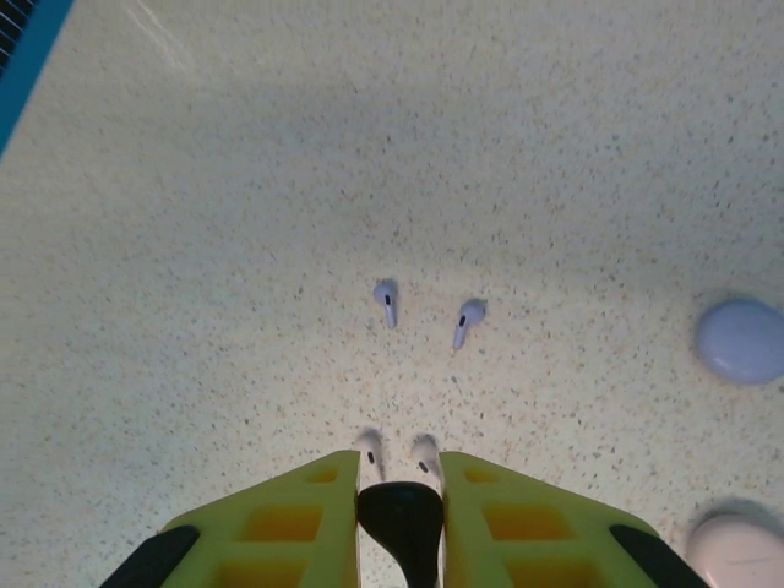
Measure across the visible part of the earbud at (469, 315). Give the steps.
Physical size ≈ 3.0 cm
Opposite edges: (454, 335), (481, 301)
Size in the image = √((481 − 454)² + (335 − 301)²) = 43 px
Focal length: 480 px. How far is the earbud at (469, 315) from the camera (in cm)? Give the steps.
Distance from the camera = focal length × physical size ÷ size in the image = 480 × 3.0 ÷ 43 = 33.5 cm
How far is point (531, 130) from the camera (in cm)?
35.9
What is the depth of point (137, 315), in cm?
40.4
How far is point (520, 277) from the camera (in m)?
0.330
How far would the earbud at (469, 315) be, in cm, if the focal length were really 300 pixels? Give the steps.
Distance from the camera = focal length × physical size ÷ size in the image = 300 × 3.0 ÷ 43 = 20.9 cm
